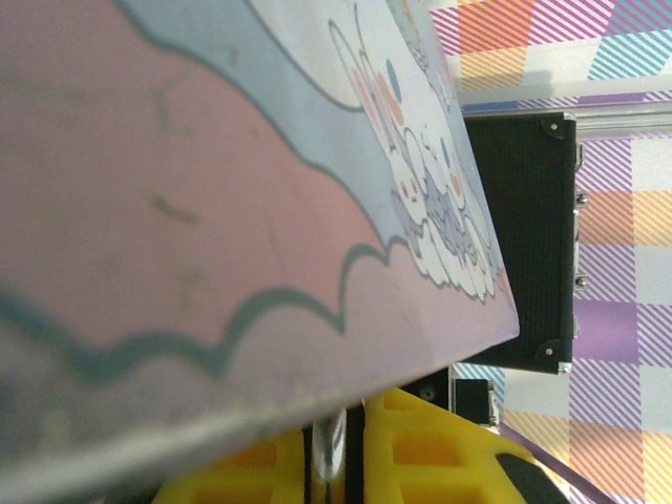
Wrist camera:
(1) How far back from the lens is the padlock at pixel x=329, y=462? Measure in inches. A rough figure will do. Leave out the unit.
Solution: 2
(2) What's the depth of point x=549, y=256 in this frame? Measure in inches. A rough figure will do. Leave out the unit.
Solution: 18
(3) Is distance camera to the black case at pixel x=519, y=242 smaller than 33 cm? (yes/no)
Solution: No.
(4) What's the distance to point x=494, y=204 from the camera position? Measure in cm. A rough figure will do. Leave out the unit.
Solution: 48
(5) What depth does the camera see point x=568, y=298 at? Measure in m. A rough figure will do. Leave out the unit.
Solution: 0.44
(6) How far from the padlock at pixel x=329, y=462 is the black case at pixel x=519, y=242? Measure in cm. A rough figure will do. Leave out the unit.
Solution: 46
